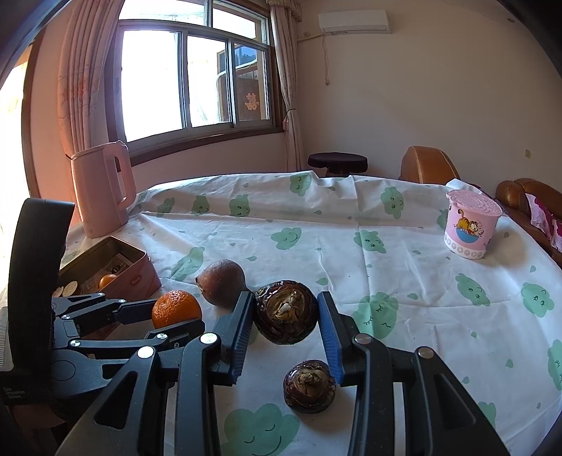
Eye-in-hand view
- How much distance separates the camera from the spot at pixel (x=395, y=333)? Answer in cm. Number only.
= 16.3
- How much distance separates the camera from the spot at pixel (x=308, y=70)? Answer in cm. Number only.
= 192.2
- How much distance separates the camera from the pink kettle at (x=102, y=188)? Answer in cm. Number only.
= 35.6
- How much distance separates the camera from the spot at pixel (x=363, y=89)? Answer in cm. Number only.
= 177.8
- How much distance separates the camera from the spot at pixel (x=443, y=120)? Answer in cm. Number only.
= 149.7
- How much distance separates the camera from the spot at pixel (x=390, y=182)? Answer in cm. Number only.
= 36.9
